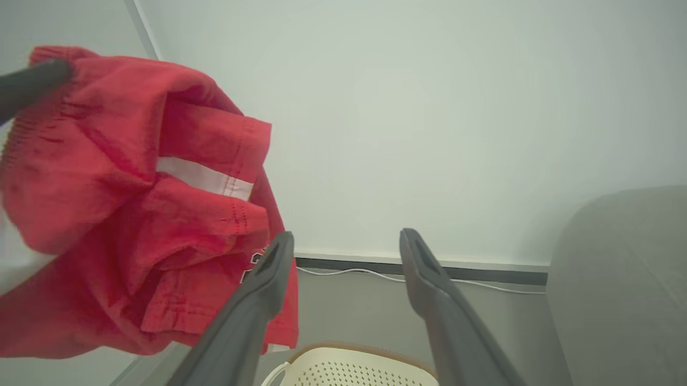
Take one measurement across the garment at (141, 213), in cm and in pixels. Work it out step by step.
True size ~ 17.5 cm
Endpoints: (141, 59), (141, 354)
Apparent size = 354 - 59 = 295 px
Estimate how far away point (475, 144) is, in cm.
56.9
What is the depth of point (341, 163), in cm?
71.7
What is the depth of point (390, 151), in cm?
64.9
